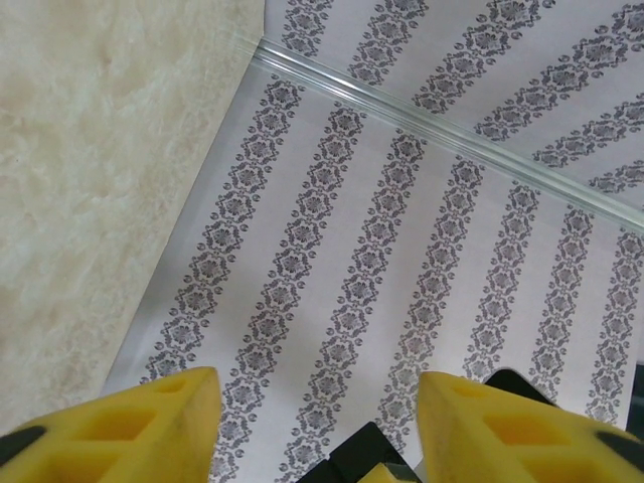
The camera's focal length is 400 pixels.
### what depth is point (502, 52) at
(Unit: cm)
Approximately 58.7 centimetres.

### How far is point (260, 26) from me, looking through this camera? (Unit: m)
Somewhere near 0.671 metres.

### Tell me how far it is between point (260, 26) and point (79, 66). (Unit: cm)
Somewhere around 50.4 centimetres.

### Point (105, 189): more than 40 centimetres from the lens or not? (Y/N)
N

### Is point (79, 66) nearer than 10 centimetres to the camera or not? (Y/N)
N

